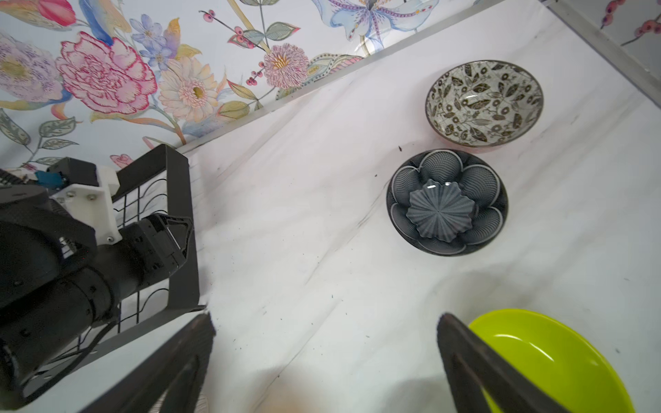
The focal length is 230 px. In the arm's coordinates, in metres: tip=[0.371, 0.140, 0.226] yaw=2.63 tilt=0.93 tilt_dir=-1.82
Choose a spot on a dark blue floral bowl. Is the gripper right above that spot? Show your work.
Dark blue floral bowl: pixel (446, 202)
Where the gripper would land: (378, 314)
Gap right in the image ≈ 0.096 m
Gap up in the image ≈ 0.117 m
Image right, in the arm's axes = (cos(yaw), sin(yaw)) = (cos(2.63), sin(2.63)) = (-0.872, 0.490)
Image up, in the arm's axes = (-sin(yaw), cos(yaw)) = (-0.490, -0.872)
Move = gap right · image right + gap up · image up = 0.096 · (-0.872, 0.490) + 0.117 · (-0.490, -0.872) = (-0.141, -0.055) m
Target = tip + move = (0.371, 0.140) + (-0.141, -0.055) = (0.230, 0.085) m
Length of the move = √((-0.141)² + (-0.055)²) = 0.151 m
Lined up (within 0.02 m)? 0.151 ≥ 0.02, so no
